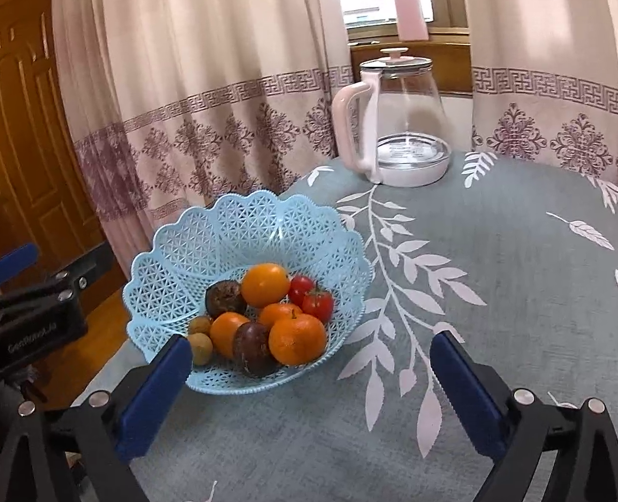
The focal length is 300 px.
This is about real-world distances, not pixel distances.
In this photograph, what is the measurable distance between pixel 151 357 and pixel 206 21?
79.4 cm

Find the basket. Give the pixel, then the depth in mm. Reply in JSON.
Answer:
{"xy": [178, 260], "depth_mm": 289}

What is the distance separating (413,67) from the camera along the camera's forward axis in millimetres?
329

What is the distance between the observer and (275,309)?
227 mm

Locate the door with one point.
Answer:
(9, 125)

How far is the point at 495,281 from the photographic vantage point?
248mm

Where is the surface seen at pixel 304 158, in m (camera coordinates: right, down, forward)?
(-0.011, -0.225, 0.697)

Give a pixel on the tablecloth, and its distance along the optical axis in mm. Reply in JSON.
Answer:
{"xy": [507, 294], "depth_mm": 231}

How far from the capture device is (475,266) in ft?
0.881

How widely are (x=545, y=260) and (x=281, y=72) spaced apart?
0.624 metres

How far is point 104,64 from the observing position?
35.31 inches

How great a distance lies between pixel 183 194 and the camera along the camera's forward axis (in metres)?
1.181

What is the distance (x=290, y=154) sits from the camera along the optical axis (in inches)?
28.08

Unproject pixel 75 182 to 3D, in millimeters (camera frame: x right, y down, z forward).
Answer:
(-1298, -380, 1250)

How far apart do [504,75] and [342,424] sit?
1.909ft

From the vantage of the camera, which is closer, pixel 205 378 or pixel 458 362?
pixel 458 362

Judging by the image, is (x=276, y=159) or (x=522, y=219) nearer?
(x=522, y=219)

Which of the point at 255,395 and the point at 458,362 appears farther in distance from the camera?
the point at 255,395

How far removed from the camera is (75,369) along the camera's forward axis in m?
1.112

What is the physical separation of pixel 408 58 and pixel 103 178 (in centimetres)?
137.8

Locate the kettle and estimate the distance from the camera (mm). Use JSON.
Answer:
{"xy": [403, 120], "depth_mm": 392}
